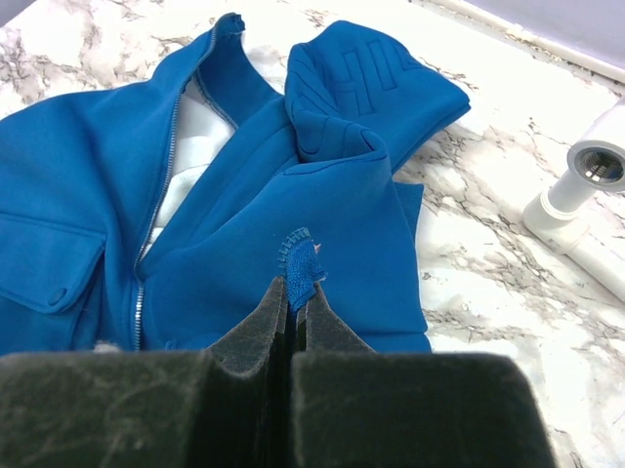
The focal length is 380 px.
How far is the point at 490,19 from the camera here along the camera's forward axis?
0.452 m

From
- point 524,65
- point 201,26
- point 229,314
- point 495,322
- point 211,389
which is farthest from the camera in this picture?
point 201,26

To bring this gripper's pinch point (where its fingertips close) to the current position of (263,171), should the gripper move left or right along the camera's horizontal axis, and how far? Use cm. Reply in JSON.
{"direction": "left", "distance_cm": 3.7}

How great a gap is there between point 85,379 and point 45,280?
1.049 feet

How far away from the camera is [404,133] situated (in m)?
0.339

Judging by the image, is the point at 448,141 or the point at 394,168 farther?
the point at 448,141

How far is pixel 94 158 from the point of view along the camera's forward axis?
330mm

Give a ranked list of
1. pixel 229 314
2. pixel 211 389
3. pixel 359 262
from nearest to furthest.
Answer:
pixel 211 389 → pixel 229 314 → pixel 359 262

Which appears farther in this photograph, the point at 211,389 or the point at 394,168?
the point at 394,168

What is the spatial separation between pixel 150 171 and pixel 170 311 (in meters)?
0.128

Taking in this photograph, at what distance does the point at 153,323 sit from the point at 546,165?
382mm

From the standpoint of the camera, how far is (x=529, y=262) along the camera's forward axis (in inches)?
13.35

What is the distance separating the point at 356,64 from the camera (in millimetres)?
397

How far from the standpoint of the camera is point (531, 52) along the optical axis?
1.422ft

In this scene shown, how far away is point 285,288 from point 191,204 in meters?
0.215

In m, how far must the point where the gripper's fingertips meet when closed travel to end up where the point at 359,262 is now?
0.144

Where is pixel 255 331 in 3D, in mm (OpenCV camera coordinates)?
(-14, 23, 91)

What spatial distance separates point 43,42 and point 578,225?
0.654m

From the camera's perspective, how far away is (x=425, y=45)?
1.453 feet

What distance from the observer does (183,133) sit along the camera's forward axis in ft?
1.117

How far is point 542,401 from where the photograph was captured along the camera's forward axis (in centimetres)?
29.9

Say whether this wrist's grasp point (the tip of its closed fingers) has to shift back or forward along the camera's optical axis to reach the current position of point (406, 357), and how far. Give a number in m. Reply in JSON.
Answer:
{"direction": "back", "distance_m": 0.116}

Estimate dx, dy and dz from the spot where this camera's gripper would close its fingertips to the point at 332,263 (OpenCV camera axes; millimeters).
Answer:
(18, 0, 124)

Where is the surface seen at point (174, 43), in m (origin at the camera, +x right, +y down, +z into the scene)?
(-0.178, -0.244, 0.478)

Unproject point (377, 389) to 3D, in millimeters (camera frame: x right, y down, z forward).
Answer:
(5, 13, 31)

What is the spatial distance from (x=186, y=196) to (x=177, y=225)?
26mm

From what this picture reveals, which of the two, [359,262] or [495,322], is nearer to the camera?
[359,262]
